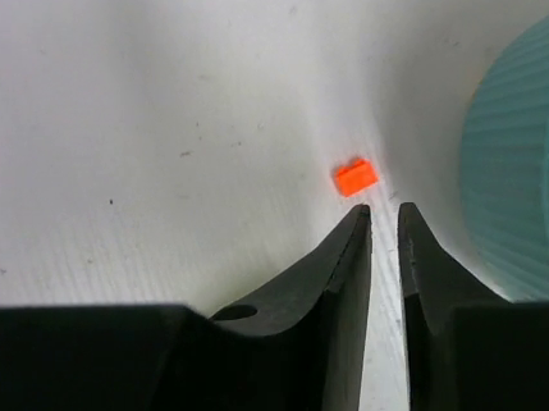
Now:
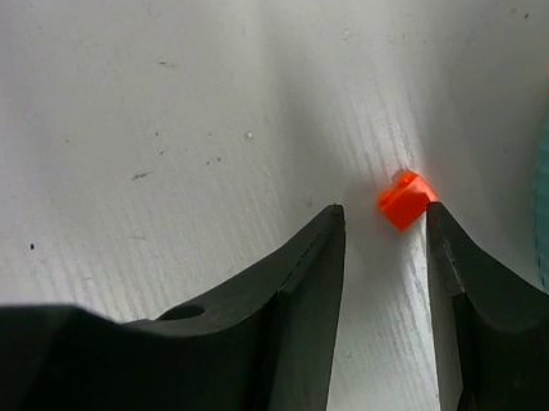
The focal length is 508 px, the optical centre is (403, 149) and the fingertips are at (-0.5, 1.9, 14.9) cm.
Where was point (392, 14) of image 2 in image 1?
[360, 44]
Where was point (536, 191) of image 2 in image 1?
[461, 175]
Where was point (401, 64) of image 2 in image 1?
[366, 79]
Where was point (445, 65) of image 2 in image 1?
[398, 80]
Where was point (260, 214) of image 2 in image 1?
[267, 182]
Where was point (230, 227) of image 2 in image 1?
[247, 190]
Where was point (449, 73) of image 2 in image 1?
[401, 85]
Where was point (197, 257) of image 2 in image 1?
[224, 212]
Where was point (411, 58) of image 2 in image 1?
[374, 75]
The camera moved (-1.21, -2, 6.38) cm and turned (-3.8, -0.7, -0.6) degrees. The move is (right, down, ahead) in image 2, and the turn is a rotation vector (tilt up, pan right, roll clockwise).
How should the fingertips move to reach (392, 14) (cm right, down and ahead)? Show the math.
Same point in image 1: (360, 44)
Lens distortion: small
With the camera's turn undone = (360, 44) rotated by (3.8, 0.7, 0.6) degrees = (367, 8)
Shift in x = 367 - 392 = -25 px
Pixels from centre = 367 - 403 = -36 px
Depth = (focal length * move right - pixels from centre * move ahead) / shift = (508 * (-1.21) - (-36) * 6.38) / (-25) = (-614.68 - (-229.68)) / (-25) = -385 / (-25) = 15.4 cm
Right of the camera = (x - centre x) * depth / focal length = (392 - 403) * 15.4 / 508 = -0.3 cm
Down from the camera = (y - centre y) * depth / focal length = (14 - 149) * 15.4 / 508 = -4.1 cm
From the fingertips = (right, down, depth) - fingertips = (-0.3, -4.1, 15.4) - (-0.5, 1.9, 14.9) = (0.2, -6.0, 0.5) cm
Between the fingers? no
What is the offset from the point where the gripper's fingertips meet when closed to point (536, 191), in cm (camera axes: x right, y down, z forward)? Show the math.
Same point in image 1: (461, 175)
Lens distortion: small
With the camera's turn undone = (461, 175) rotated by (3.8, 0.7, 0.6) degrees = (467, 142)
Shift in x = 467 - 536 = -69 px
Pixels from centre = 467 - 403 = 64 px
Depth = (focal length * move right - pixels from centre * move ahead) / shift = (508 * (-1.21) - 64 * 6.38) / (-69) = (-614.68 - 408.32) / (-69) = -1023 / (-69) = 14.8 cm
Right of the camera = (x - centre x) * depth / focal length = (536 - 403) * 14.8 / 508 = 3.9 cm
Down from the camera = (y - centre y) * depth / focal length = (191 - 149) * 14.8 / 508 = 1.2 cm
From the fingertips = (right, down, depth) - fingertips = (3.9, 1.2, 14.8) - (-0.5, 1.9, 14.9) = (4.4, -0.7, -0.1) cm
Between the fingers? maybe
